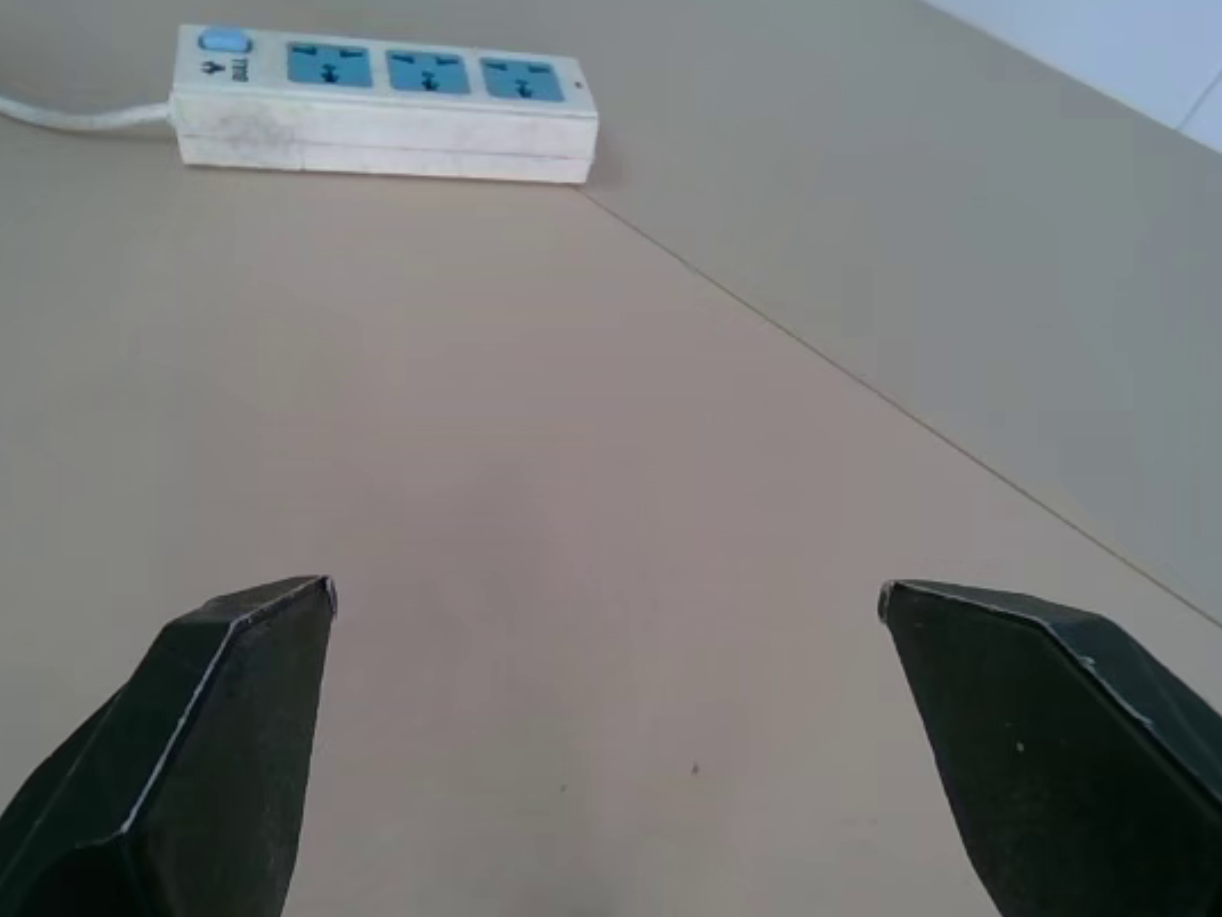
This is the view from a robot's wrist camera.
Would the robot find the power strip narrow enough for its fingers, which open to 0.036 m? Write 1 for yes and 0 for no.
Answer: 0
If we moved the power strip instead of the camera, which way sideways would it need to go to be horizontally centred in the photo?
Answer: Right.
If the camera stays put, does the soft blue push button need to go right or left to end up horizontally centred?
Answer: Right.
